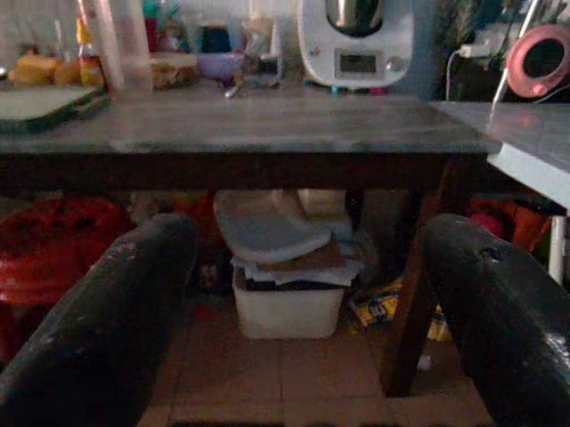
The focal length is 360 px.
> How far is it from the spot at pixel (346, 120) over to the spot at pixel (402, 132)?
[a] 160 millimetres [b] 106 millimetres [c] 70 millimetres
b
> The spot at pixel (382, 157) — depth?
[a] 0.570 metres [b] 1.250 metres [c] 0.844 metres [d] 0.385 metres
a
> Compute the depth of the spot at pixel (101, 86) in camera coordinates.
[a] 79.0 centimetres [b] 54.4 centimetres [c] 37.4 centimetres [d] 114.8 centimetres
a
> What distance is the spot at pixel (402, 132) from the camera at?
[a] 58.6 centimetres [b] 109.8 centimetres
a
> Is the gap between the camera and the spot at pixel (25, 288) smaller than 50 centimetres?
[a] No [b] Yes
a
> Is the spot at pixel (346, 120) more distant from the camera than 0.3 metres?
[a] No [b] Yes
b
